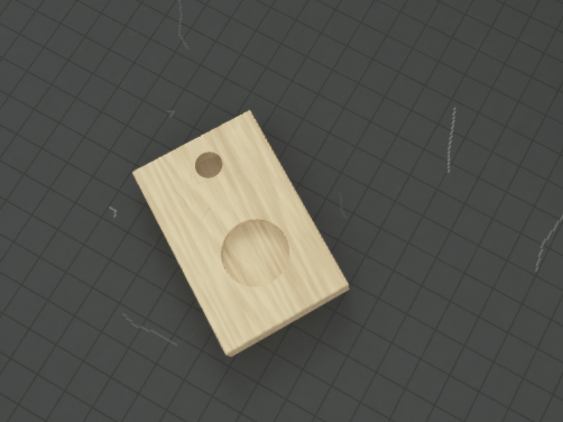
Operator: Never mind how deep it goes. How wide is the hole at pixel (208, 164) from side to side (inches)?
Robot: 0.4
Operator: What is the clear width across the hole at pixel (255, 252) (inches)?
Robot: 1.1
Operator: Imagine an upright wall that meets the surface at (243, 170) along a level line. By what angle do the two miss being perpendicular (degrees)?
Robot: 0
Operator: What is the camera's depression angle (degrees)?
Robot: 76
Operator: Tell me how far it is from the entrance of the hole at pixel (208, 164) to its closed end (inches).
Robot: 0.3
